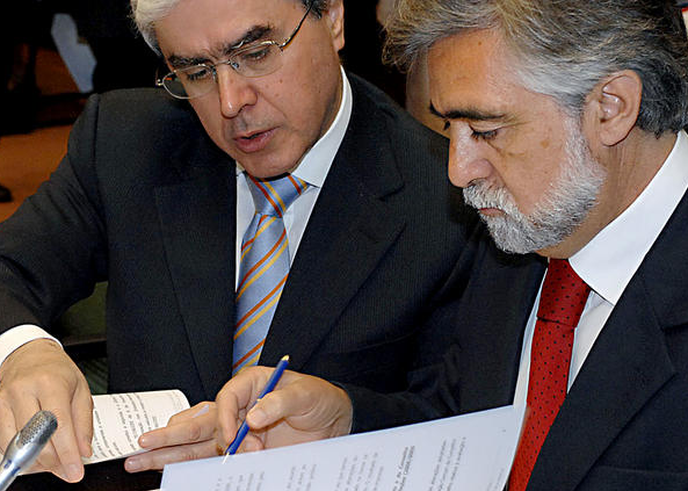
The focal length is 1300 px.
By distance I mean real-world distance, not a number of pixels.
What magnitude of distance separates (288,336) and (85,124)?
0.54m

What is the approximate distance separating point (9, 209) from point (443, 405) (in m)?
4.04

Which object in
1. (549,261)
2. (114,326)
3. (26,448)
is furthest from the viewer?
(114,326)

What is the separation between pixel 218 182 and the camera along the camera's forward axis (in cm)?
207

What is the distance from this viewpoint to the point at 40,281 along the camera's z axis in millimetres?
2035

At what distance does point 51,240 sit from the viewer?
6.81 feet

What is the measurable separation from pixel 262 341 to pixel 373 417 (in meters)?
0.34

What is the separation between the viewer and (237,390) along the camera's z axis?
150 centimetres

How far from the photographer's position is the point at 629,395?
148 centimetres

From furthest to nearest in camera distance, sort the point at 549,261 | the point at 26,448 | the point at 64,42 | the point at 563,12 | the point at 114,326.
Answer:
the point at 64,42 → the point at 114,326 → the point at 549,261 → the point at 563,12 → the point at 26,448

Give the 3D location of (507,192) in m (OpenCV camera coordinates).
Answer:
(0.19, -0.06, 1.55)

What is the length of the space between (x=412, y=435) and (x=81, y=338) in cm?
118

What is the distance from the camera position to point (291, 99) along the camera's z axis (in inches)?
76.2

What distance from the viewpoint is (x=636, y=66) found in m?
1.48

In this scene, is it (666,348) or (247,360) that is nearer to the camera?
(666,348)

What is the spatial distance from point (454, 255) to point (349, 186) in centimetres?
19

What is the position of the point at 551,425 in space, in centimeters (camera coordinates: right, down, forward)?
(25, 21, 155)

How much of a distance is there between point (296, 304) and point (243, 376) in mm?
428

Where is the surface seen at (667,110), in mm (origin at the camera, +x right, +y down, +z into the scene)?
(373, -155, 1521)

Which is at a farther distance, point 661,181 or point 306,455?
point 661,181

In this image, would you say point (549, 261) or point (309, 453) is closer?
point (309, 453)

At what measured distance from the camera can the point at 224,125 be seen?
76.2 inches

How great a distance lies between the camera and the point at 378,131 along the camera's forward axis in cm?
206
